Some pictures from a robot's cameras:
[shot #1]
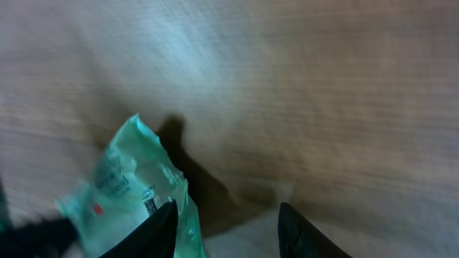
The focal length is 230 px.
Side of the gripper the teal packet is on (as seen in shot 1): left
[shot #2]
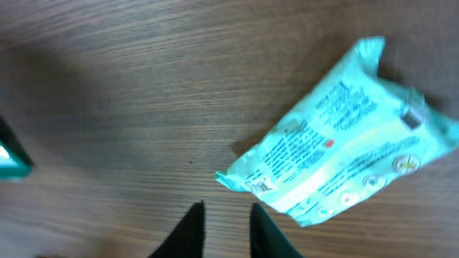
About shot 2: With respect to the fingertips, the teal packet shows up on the right side of the frame.
